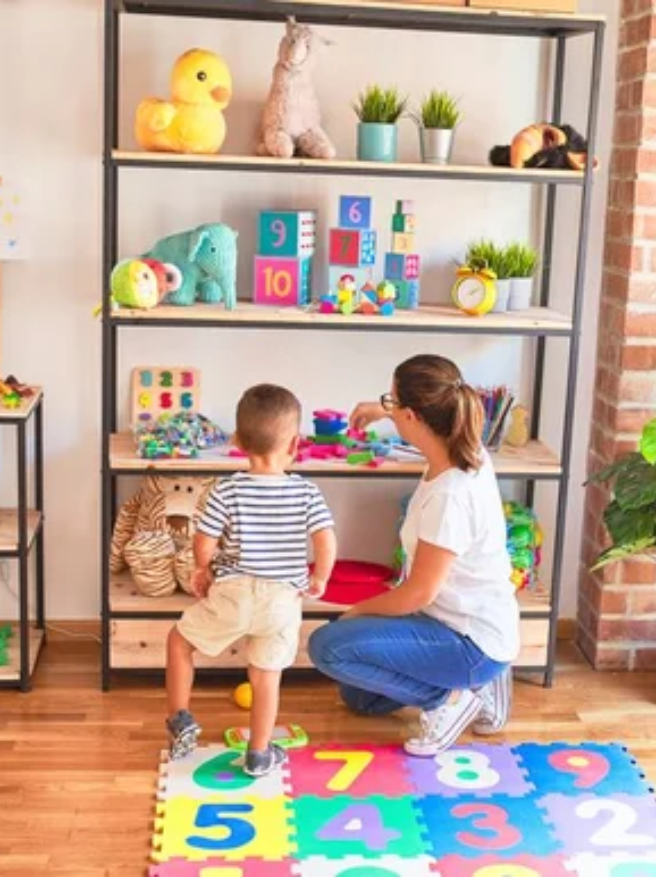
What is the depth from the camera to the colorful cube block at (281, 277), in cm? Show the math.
Edges: (253, 281), (310, 281)
Physical span parallel to the image plane ≈ 14.9 cm
Span in pixels = 310 − 253 = 57 px
Focal length ≈ 1320 px
Depth = focal length × physical span ÷ span in pixels = 1320 × 14.9 ÷ 57 = 345.1 cm
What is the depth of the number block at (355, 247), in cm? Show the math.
Edges: (328, 247), (376, 247)
Physical span parallel to the image plane ≈ 12.6 cm
Span in pixels = 376 − 328 = 48 px
Depth = focal length × physical span ÷ span in pixels = 1320 × 12.6 ÷ 48 = 346.5 cm
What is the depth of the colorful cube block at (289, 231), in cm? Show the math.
Edges: (257, 234), (315, 234)
Physical span parallel to the image plane ≈ 15.0 cm
Span in pixels = 315 − 257 = 58 px
Depth = focal length × physical span ÷ span in pixels = 1320 × 15.0 ÷ 58 = 341.4 cm
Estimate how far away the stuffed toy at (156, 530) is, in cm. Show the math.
Edges: (160, 477), (160, 597)
Physical span parallel to the image plane ≈ 31.5 cm
Span in pixels = 597 − 477 = 120 px
Depth = focal length × physical span ÷ span in pixels = 1320 × 31.5 ÷ 120 = 346.5 cm
